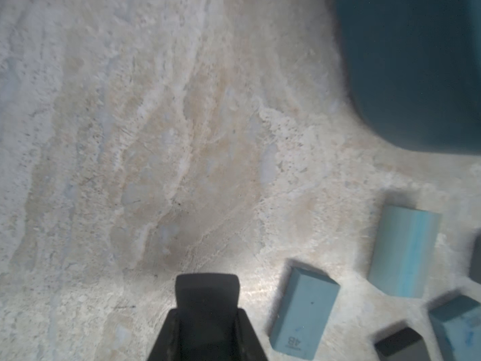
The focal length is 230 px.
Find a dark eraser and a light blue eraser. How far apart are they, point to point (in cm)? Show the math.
Dark eraser: pixel (402, 352), depth ≈ 12.9 cm
Light blue eraser: pixel (406, 233), depth ≈ 11.7 cm
Gap in the image plane ≈ 6.6 cm
Depth gap = 12.9 - 11.7 = 1.2 cm
Straight-line distance = sqrt(gap in the image plane^2 + depth gap^2) = sqrt(6.6^2 + 1.2^2) = 6.7 cm
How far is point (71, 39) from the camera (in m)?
0.109
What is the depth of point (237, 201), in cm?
12.3
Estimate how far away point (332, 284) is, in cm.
12.2
